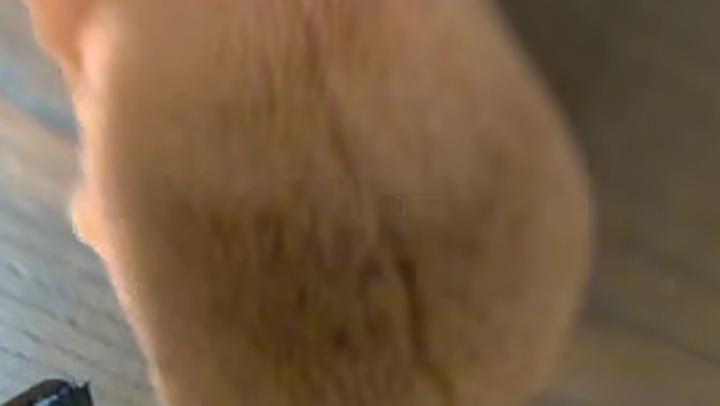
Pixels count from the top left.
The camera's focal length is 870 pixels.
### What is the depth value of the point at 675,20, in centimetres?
It's about 21.6 centimetres away.

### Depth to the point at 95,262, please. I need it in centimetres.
Looks like 18.7 centimetres.

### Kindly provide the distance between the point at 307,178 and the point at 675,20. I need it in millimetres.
Approximately 132 millimetres.

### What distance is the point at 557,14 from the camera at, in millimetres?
Estimated at 207 millimetres.

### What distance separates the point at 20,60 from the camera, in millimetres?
It's roughly 178 millimetres from the lens.

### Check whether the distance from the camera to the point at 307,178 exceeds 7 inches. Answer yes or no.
no

